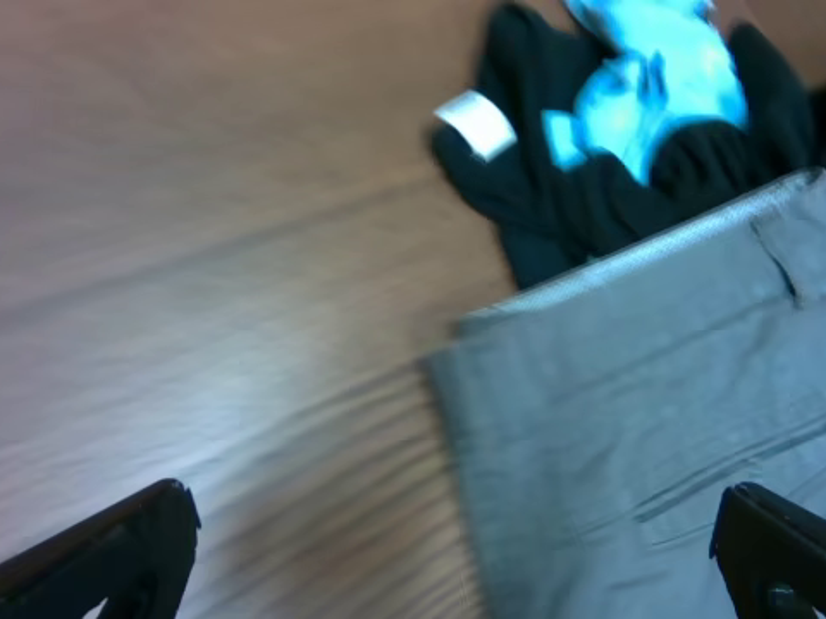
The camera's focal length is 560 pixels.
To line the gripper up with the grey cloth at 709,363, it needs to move one hundred fourteen millimetres right.
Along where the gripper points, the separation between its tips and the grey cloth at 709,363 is one hundred forty-seven millimetres.
